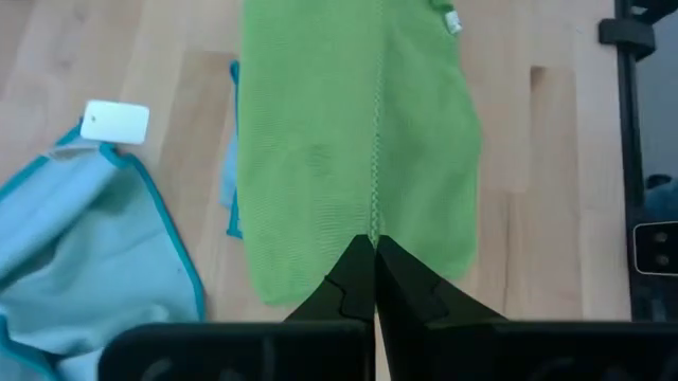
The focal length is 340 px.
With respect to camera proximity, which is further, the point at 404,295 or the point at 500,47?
the point at 500,47

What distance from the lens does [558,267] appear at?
0.974 feet

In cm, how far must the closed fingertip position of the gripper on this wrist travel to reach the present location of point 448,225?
18.9

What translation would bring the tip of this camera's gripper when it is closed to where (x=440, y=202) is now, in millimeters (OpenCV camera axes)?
(70, -12, 169)

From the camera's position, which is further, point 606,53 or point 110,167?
point 606,53

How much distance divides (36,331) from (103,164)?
0.394ft

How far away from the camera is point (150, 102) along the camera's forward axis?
0.30m

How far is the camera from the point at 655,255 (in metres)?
0.28

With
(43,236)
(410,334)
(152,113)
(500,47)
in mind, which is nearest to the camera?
(410,334)

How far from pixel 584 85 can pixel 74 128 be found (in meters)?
0.47

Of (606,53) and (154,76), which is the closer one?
(154,76)

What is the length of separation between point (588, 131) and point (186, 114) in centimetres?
37.5

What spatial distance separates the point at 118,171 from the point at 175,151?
0.05 metres

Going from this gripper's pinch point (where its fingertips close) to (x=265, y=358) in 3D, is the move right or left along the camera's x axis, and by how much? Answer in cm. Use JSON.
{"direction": "left", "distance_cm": 1.8}

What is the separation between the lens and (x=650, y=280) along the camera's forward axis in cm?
28.4

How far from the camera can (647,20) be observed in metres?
0.35

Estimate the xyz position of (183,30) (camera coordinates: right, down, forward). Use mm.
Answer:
(-148, -153, 317)

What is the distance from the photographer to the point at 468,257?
28.8cm

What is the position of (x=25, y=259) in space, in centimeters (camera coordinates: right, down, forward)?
(-22.9, 4.8, 24.6)

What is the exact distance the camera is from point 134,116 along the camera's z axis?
296mm

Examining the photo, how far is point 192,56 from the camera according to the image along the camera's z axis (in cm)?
31.2

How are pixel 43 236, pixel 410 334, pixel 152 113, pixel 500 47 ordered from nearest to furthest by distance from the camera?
pixel 410 334, pixel 43 236, pixel 152 113, pixel 500 47

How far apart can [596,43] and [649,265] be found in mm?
224

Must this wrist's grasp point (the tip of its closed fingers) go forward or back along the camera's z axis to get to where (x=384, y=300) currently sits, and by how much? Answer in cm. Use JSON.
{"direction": "back", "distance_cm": 2.4}

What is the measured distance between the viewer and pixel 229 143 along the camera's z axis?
295mm

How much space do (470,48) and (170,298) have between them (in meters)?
0.35

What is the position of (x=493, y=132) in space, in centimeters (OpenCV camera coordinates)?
(14.1, -5.7, 31.9)
